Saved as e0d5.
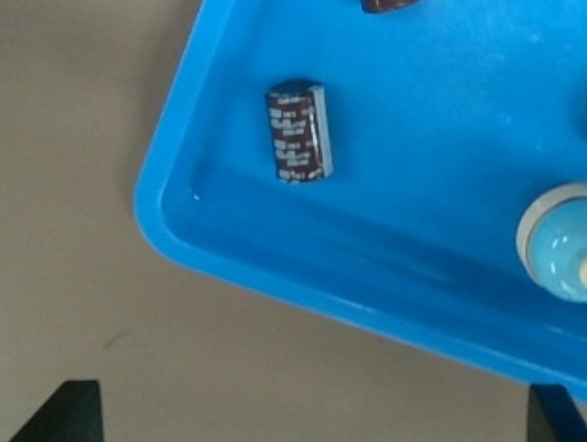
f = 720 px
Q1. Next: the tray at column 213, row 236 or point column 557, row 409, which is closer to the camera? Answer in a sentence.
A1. Of point column 557, row 409 and the tray at column 213, row 236, the one nearer the lens is point column 557, row 409.

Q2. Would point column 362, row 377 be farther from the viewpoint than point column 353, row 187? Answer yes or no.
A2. Yes.

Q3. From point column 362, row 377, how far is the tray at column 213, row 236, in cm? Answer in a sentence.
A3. The tray at column 213, row 236 lies at a distance from point column 362, row 377 of about 13.9 cm.

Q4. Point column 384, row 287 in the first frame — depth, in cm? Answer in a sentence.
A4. Measured from the camera, point column 384, row 287 in the first frame is 41.2 cm away.

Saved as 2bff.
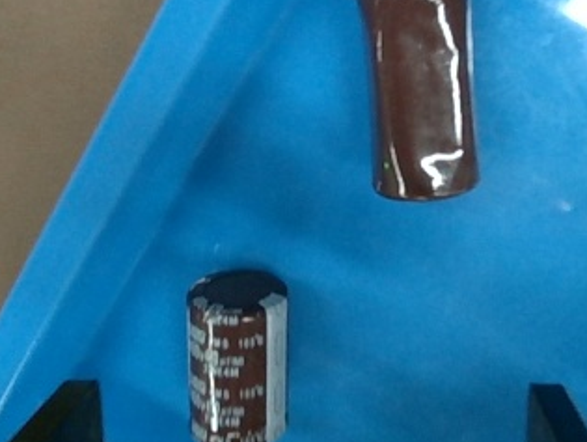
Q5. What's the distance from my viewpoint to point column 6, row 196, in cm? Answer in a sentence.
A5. Point column 6, row 196 has a depth from the camera of 23.3 cm.

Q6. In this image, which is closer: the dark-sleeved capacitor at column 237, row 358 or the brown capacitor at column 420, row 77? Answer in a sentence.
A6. Of the dark-sleeved capacitor at column 237, row 358 and the brown capacitor at column 420, row 77, the lower depth value goes to the brown capacitor.

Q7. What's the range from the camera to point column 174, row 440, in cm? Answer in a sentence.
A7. Point column 174, row 440 sits 25.6 cm from the camera.

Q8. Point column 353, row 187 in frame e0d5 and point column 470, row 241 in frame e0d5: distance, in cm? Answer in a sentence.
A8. The 3D distance between point column 353, row 187 in frame e0d5 and point column 470, row 241 in frame e0d5 comes to 7.6 cm.

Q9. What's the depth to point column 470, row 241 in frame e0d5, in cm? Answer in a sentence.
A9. From where the picture was taken, point column 470, row 241 in frame e0d5 is about 40.8 cm away.

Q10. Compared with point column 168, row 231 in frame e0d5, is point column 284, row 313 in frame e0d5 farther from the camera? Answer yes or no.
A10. Yes.

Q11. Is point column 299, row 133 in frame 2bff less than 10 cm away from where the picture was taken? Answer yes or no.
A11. No.

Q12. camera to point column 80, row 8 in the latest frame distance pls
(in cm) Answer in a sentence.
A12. Point column 80, row 8 in the latest frame appears at a camera distance of 20.8 cm.

